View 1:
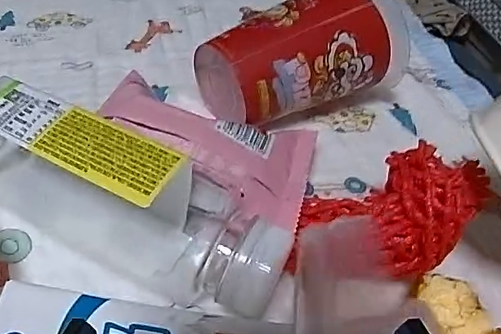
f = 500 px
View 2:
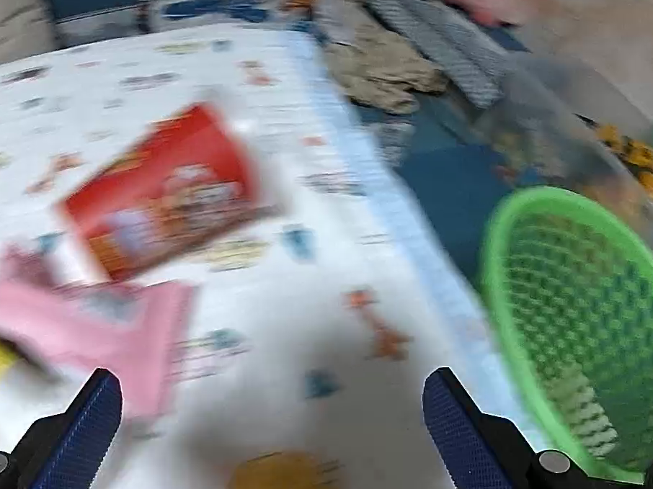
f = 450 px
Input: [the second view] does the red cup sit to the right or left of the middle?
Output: left
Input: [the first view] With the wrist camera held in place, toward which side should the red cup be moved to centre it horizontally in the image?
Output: left
